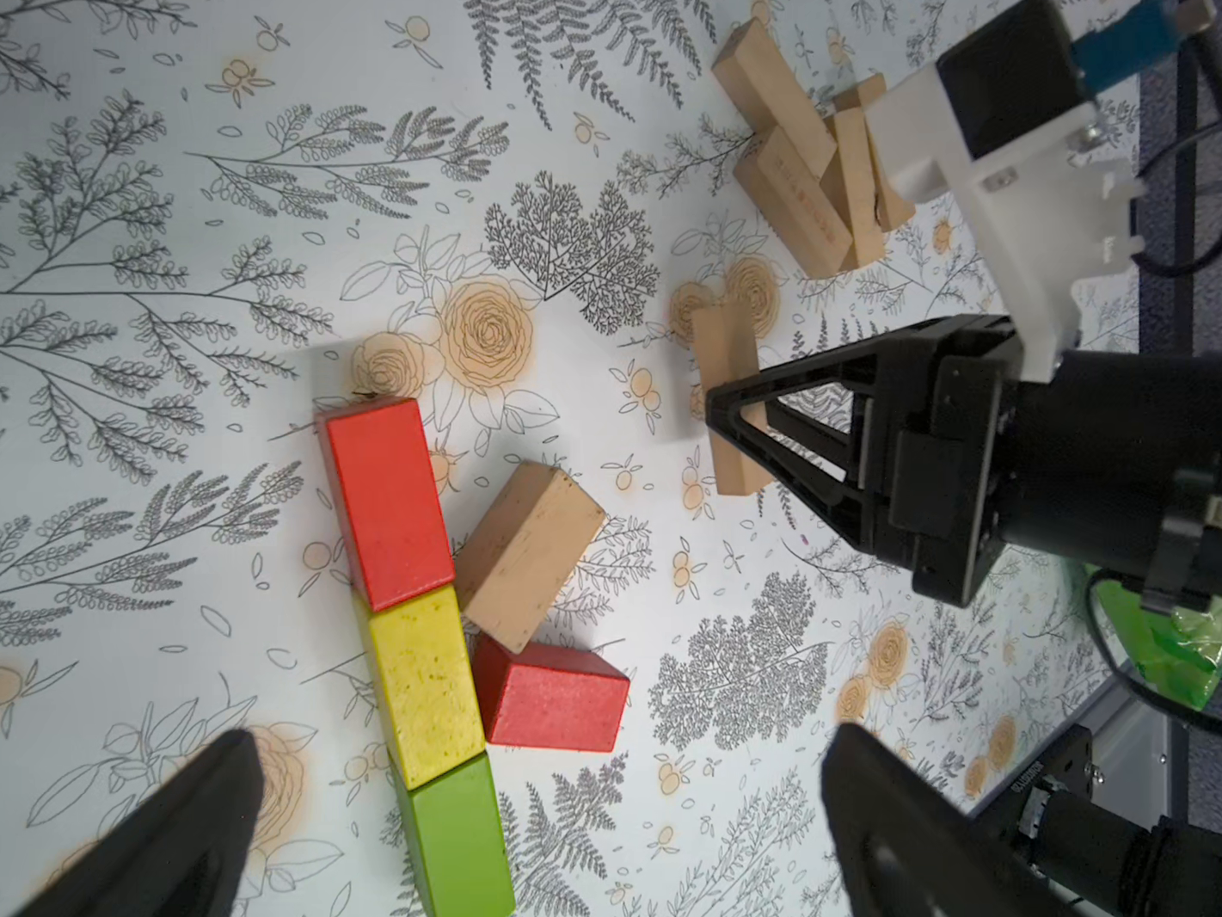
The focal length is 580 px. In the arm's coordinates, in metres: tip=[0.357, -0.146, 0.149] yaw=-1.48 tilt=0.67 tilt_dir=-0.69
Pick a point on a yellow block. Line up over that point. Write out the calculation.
Yellow block: at (413, 635)
Where the gripper would land: (377, 592)
Error right in the image ≈ 0.012 m
Error up in the image ≈ -0.015 m
Image right, in the arm's axes = (cos(yaw), sin(yaw)) = (cos(-1.48), sin(-1.48)) = (0.091, -0.996)
Image up, in the arm's axes = (-sin(yaw), cos(yaw)) = (0.996, 0.091)
Move = error right * image right + error up * image up = 0.012 * (0.091, -0.996) + (-0.015) * (0.996, 0.091) = (-0.014, -0.013) m
New position = tip + move = (0.357, -0.146) + (-0.014, -0.013) = (0.343, -0.159) m
Length of the move = sqrt((-0.014)^2 + (-0.013)^2) = 0.019 m
Lined up already (within 0.02 m)? 0.019 < 0.02, so yes
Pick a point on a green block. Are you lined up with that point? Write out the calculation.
Green block: at (452, 818)
Where the gripper would land: (377, 592)
Error right in the image ≈ 0.026 m
Error up in the image ≈ -0.078 m
Image right, in the arm's axes = (cos(yaw), sin(yaw)) = (cos(-1.48), sin(-1.48)) = (0.091, -0.996)
Image up, in the arm's axes = (-sin(yaw), cos(yaw)) = (0.996, 0.091)
Move = error right * image right + error up * image up = 0.026 * (0.091, -0.996) + (-0.078) * (0.996, 0.091) = (-0.075, -0.033) m
New position = tip + move = (0.357, -0.146) + (-0.075, -0.033) = (0.282, -0.179) m
Length of the move = sqrt((-0.075)^2 + (-0.033)^2) = 0.082 m
Lined up (within 0.02 m)? 0.082 >= 0.02, so no
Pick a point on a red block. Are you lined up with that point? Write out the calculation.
Red block: at (372, 441)
Where the gripper would land: (377, 592)
Error right in the image ≈ -0.002 m
Error up in the image ≈ 0.045 m
Image right, in the arm's axes = (cos(yaw), sin(yaw)) = (cos(-1.48), sin(-1.48)) = (0.091, -0.996)
Image up, in the arm's axes = (-sin(yaw), cos(yaw)) = (0.996, 0.091)
Move = error right * image right + error up * image up = -0.002 * (0.091, -0.996) + 0.045 * (0.996, 0.091) = (0.045, 0.006) m
New position = tip + move = (0.357, -0.146) + (0.045, 0.006) = (0.402, -0.140) m
Length of the move = sqrt(0.045^2 + 0.006^2) = 0.045 m
Lined up (within 0.02 m)? 0.045 >= 0.02, so no
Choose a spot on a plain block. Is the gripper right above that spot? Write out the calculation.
Plain block: at (538, 527)
Where the gripper would land: (377, 592)
Error right in the image ≈ 0.058 m
Error up in the image ≈ 0.015 m
Image right, in the arm's axes = (cos(yaw), sin(yaw)) = (cos(-1.48), sin(-1.48)) = (0.091, -0.996)
Image up, in the arm's axes = (-sin(yaw), cos(yaw)) = (0.996, 0.091)
Move = error right * image right + error up * image up = 0.058 * (0.091, -0.996) + 0.015 * (0.996, 0.091) = (0.020, -0.056) m
New position = tip + move = (0.357, -0.146) + (0.020, -0.056) = (0.377, -0.202) m
Length of the move = sqrt(0.020^2 + (-0.056)^2) = 0.059 m
Lined up (within 0.02 m)? 0.059 >= 0.02, so no
